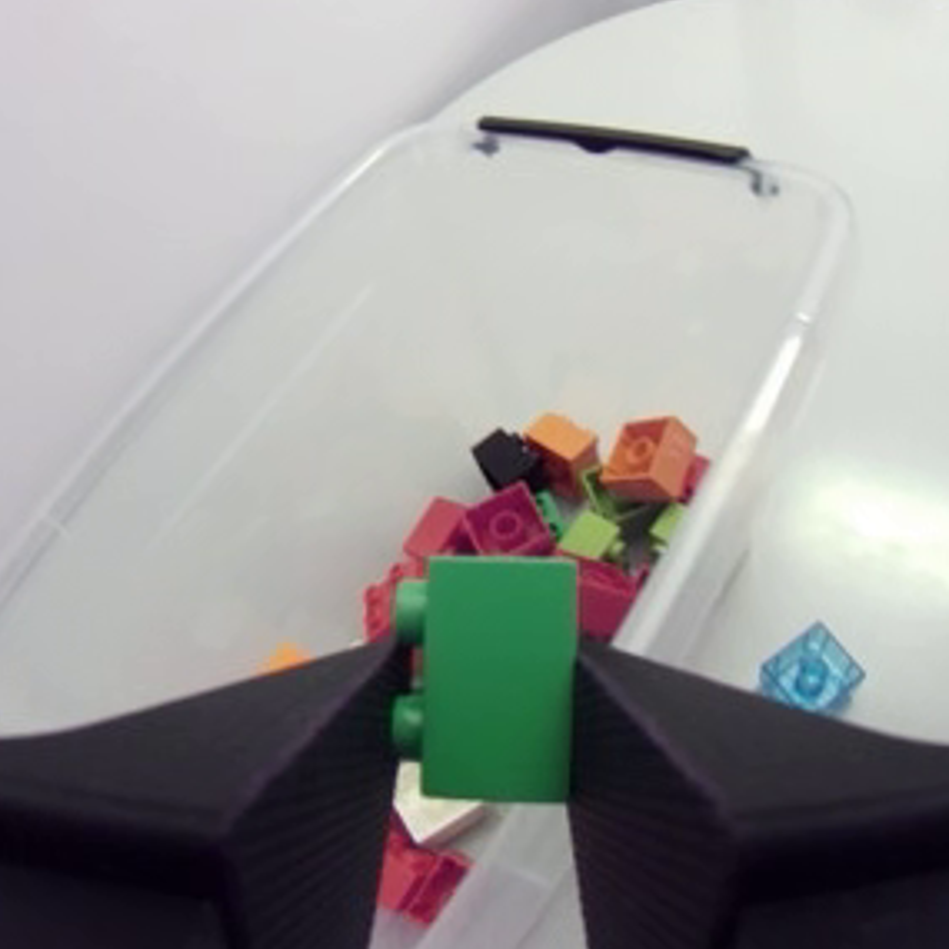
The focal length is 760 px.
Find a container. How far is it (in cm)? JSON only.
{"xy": [444, 308], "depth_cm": 32.9}
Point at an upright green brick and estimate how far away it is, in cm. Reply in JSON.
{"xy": [497, 680], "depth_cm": 9.6}
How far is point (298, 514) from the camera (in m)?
0.29
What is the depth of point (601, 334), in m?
0.32
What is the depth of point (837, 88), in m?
0.54
